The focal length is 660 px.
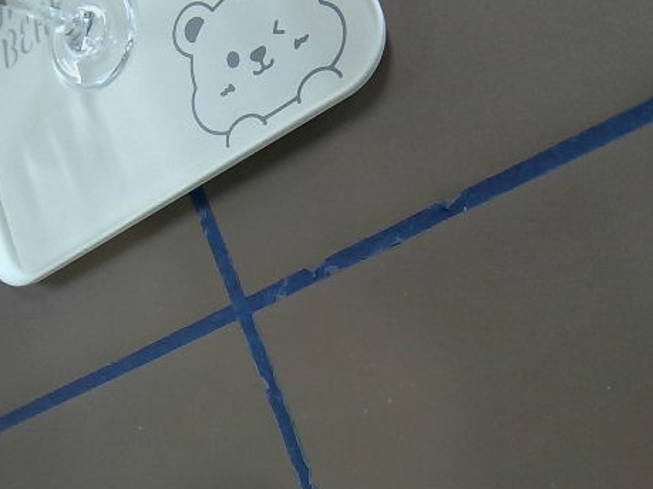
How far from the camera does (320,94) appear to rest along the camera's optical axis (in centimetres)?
35.7

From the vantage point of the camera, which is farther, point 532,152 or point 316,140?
point 316,140

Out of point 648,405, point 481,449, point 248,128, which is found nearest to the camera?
point 648,405

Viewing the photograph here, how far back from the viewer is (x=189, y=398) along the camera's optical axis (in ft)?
1.28

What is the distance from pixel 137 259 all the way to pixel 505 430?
0.24m

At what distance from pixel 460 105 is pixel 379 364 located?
0.14m

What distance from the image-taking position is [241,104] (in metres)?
0.38

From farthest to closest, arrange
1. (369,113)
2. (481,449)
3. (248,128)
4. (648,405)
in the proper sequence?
(248,128) > (369,113) > (481,449) > (648,405)

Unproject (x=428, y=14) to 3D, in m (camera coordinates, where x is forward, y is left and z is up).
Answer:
(0.337, -0.051, 0.115)

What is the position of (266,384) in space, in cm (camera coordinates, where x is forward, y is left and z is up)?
(36.9, 3.4, -7.9)

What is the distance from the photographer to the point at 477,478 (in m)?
0.32

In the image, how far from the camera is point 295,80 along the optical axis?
14.32 inches

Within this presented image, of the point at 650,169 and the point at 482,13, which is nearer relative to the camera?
the point at 650,169

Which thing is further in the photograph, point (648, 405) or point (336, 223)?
point (336, 223)

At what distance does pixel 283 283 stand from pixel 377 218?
65mm

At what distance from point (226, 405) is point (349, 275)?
0.357 feet

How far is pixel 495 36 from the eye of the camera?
1.063 feet

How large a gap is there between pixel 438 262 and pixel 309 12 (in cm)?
15.3

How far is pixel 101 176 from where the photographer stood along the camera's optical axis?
0.42 meters

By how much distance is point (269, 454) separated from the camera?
0.37 metres

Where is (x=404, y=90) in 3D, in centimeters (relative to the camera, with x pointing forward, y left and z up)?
(34.1, -4.0, 7.9)

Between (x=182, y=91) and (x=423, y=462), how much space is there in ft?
0.82

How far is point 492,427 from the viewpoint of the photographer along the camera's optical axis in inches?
12.56
